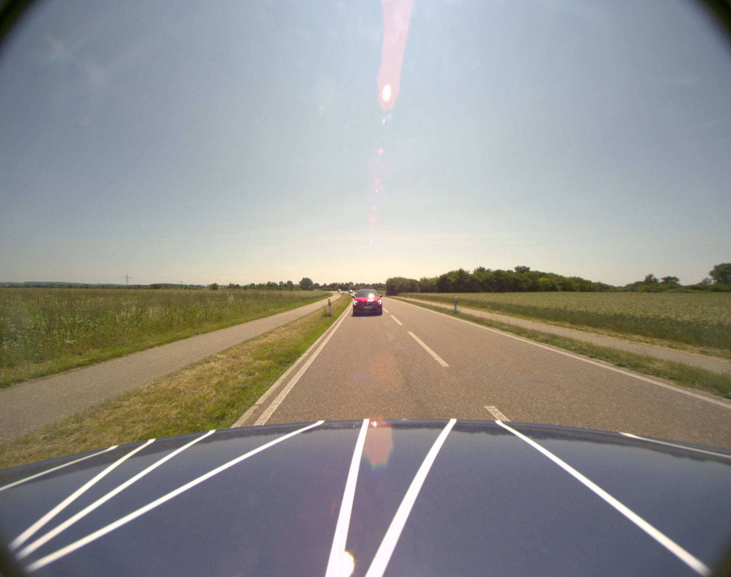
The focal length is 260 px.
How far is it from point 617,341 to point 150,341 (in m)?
18.6

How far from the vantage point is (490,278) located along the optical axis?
7359 cm

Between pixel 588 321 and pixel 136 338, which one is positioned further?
pixel 588 321

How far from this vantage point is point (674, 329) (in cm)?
991

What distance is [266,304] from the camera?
2519 centimetres

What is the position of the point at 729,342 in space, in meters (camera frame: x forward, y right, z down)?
(8.22, 11.61, 1.63)

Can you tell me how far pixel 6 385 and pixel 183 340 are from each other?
4.79 m

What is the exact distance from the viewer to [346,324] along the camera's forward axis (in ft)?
41.0

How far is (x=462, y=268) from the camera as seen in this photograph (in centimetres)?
7389

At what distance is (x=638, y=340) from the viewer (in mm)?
10397

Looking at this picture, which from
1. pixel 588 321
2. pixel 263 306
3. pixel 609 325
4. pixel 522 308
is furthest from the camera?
pixel 263 306

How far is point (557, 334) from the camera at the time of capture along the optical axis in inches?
482

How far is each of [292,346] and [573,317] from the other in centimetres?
1545

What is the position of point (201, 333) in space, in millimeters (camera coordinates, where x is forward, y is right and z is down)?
(11734, -7561, 1906)

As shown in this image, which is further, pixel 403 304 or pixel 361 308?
pixel 403 304

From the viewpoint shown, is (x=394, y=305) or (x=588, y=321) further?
(x=394, y=305)

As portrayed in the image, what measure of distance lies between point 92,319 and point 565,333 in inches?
855

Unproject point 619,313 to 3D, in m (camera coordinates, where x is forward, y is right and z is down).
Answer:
(12.30, 12.10, 1.04)

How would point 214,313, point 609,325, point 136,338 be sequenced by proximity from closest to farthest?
point 136,338, point 609,325, point 214,313

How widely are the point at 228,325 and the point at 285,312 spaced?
8534mm

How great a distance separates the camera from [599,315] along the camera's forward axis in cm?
1279

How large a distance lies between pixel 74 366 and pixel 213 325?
7385 mm

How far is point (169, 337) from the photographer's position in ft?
34.9
